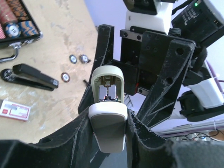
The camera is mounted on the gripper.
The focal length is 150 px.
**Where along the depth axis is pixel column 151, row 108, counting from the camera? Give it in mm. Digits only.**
161

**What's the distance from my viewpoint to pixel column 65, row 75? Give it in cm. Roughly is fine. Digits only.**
57

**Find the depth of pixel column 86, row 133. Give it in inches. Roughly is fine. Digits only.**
3

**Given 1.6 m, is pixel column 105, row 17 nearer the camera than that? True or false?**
true

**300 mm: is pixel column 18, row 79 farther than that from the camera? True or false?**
true

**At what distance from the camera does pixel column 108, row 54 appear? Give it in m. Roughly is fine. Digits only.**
0.21

